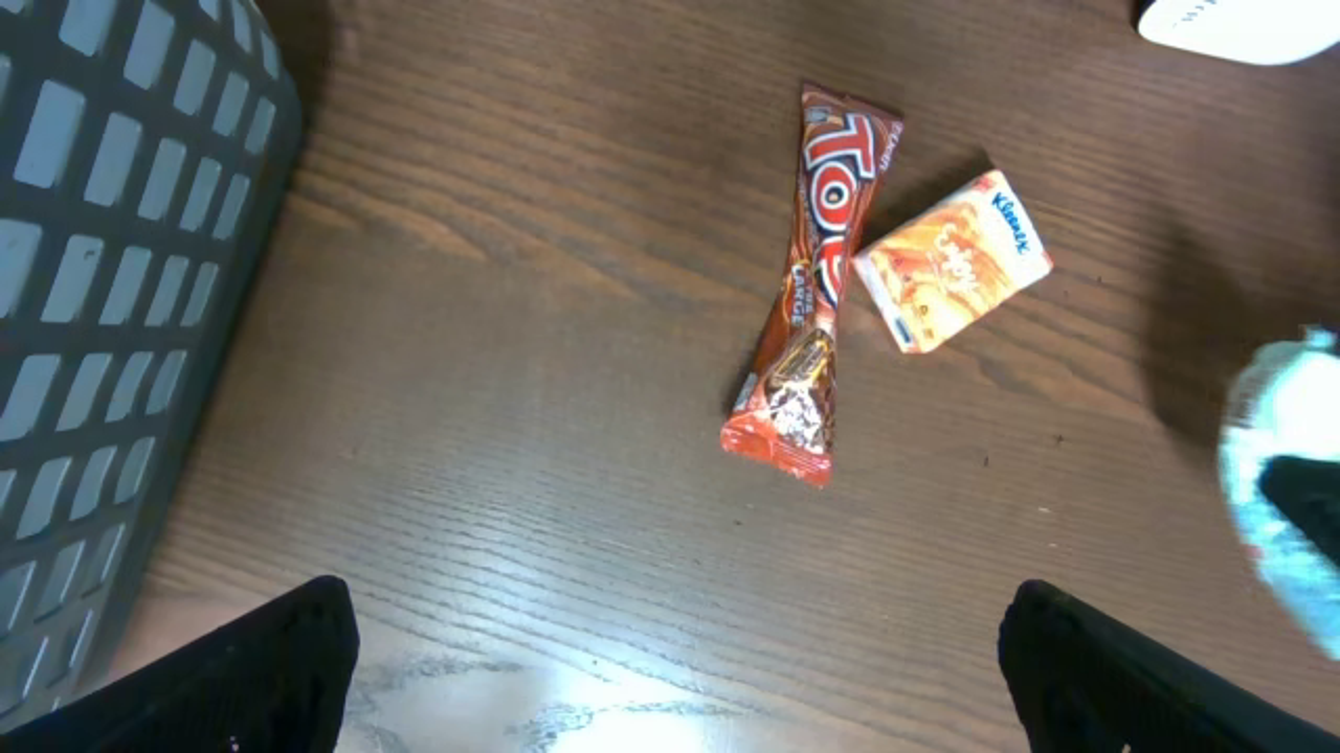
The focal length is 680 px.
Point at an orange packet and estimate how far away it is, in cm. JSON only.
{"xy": [779, 425], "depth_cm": 30.1}
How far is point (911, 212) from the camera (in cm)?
32.6
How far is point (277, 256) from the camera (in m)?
0.31
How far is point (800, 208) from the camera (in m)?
0.31
